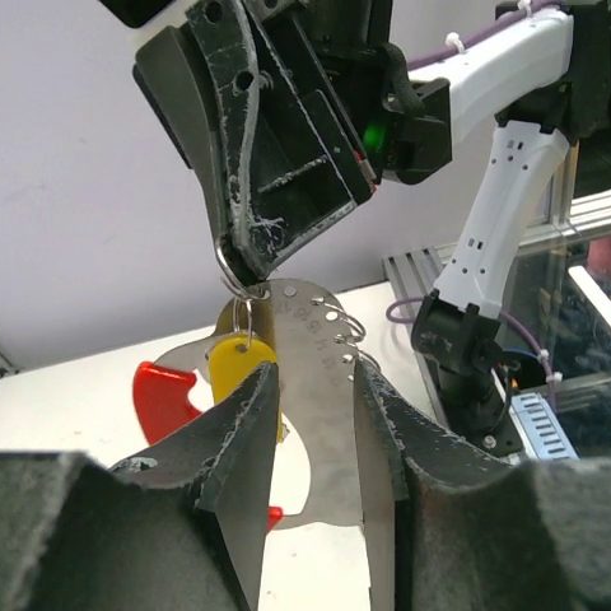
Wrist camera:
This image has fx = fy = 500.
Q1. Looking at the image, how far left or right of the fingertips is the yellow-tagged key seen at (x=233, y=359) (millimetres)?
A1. Left by 26 millimetres.

